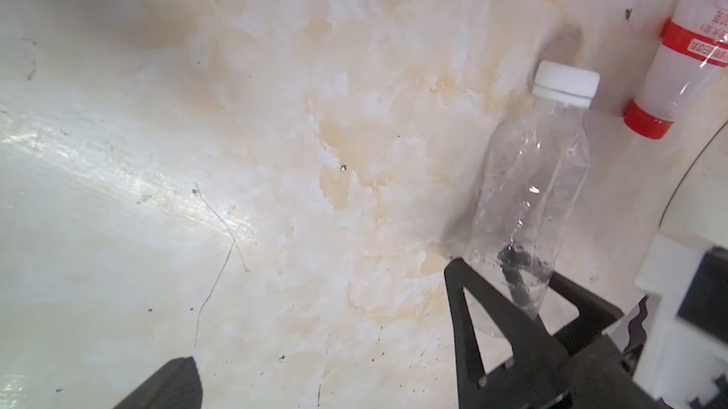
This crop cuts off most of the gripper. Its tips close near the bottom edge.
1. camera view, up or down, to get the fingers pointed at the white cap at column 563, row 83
Up.
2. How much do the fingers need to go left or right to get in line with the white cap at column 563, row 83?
10.1 cm to the right.
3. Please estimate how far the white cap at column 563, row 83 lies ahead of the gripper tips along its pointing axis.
15.1 cm.
